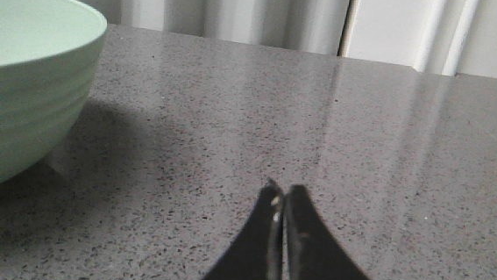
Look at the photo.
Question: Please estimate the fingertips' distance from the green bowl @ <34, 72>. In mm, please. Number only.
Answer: 142

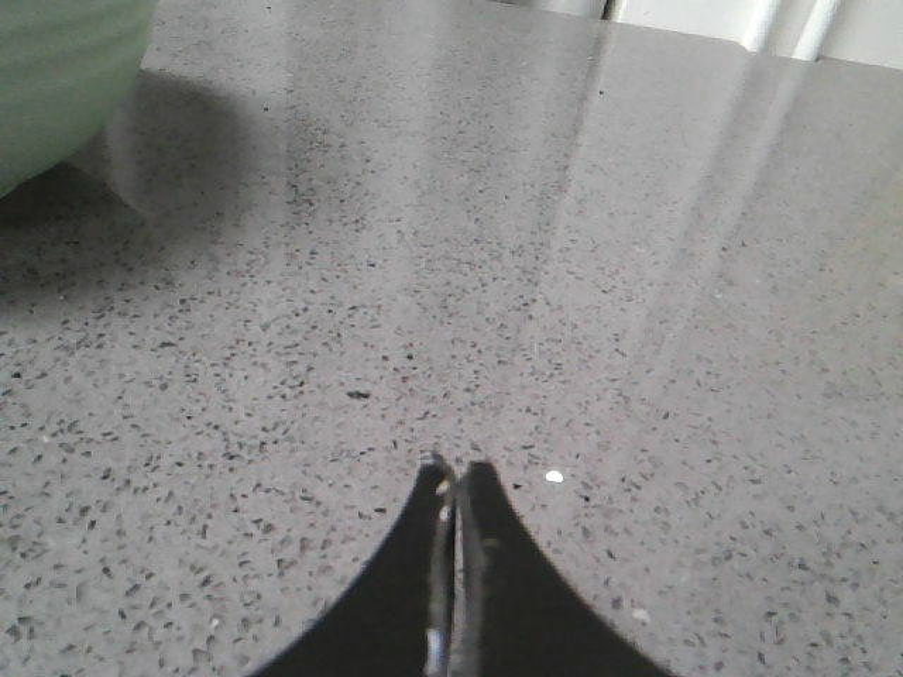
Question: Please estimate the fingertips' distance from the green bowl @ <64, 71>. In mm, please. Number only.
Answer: 159

